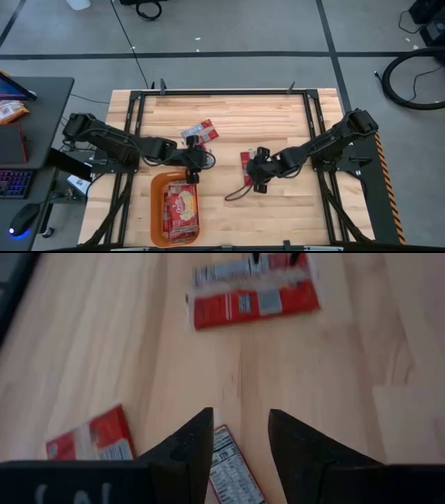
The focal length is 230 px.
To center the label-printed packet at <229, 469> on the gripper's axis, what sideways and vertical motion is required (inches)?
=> 0.2 to the left; 4.1 down
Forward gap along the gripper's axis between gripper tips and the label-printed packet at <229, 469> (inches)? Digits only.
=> 3.4
